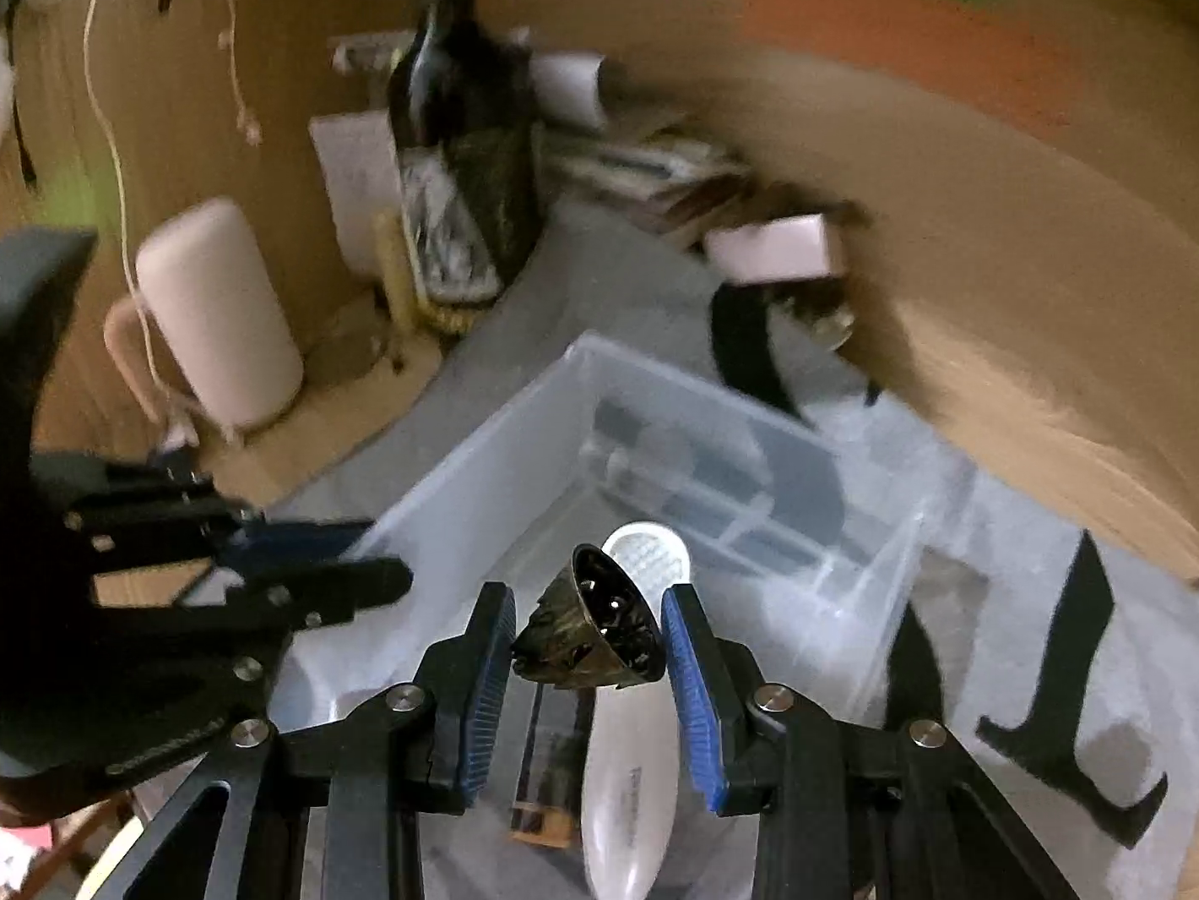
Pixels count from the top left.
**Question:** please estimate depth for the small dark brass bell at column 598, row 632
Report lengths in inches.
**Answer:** Approximately 4.1 inches.

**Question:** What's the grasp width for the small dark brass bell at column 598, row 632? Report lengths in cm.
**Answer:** Approximately 3.3 centimetres.

